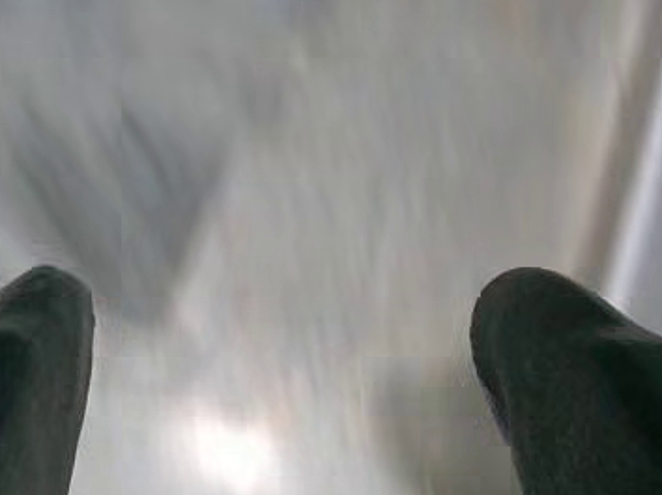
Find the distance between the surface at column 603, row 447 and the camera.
About 7.5 cm
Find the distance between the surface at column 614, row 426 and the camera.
About 7.3 cm
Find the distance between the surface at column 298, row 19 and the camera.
About 70.4 cm
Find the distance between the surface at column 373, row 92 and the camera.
About 69.0 cm
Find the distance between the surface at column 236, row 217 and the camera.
About 66.0 cm
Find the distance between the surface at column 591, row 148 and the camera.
About 69.6 cm
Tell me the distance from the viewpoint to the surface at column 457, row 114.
About 69.2 cm
